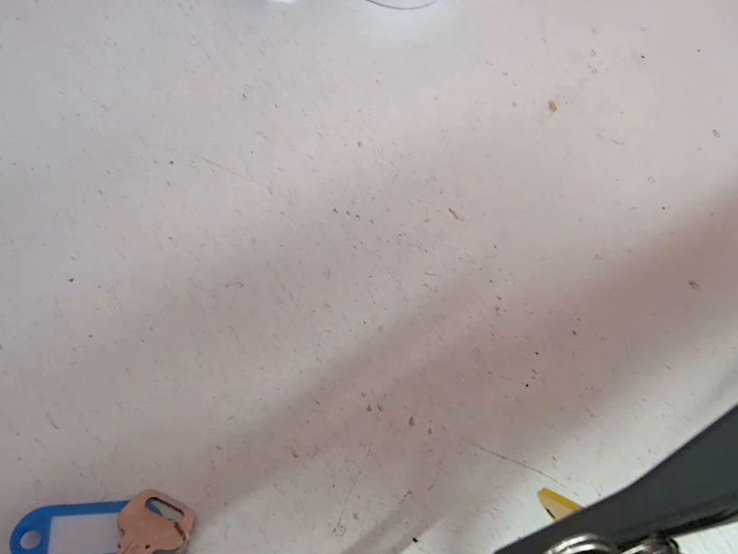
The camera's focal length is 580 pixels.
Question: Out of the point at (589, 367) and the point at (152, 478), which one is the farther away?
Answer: The point at (589, 367).

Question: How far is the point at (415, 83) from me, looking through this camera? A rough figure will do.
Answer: About 0.36 m.

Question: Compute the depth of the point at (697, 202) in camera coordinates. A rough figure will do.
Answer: About 0.36 m.

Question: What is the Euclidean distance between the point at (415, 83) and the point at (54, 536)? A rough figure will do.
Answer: About 0.28 m.

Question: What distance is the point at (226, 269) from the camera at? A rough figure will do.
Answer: About 0.28 m.

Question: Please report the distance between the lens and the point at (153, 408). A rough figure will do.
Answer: About 0.25 m.

